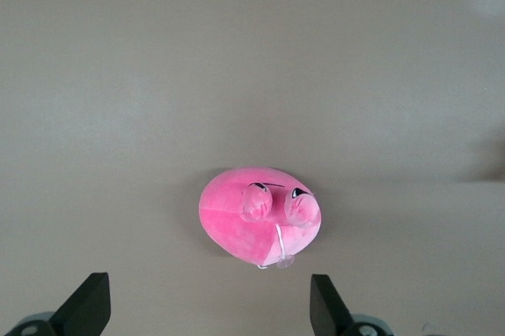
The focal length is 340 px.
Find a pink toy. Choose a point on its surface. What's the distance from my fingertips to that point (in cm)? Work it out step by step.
Where the fingertips would meet: at (210, 294), depth ~ 16.4 cm
Pink toy: at (259, 214), depth ~ 42.2 cm
Forward = object depth - fingertip depth = 42.2 - 16.4 = 25.8 cm
Right of the fingertips ~ 4.6 cm
Down from the fingertips ~ -0.2 cm
Total distance = sqrt(forward**2 + right**2 + down**2) = sqrt(25.8**2 + 4.6**2 + (-0.2)**2) = 26.2 cm
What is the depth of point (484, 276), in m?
0.625
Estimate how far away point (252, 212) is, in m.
0.418
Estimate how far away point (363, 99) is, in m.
0.601
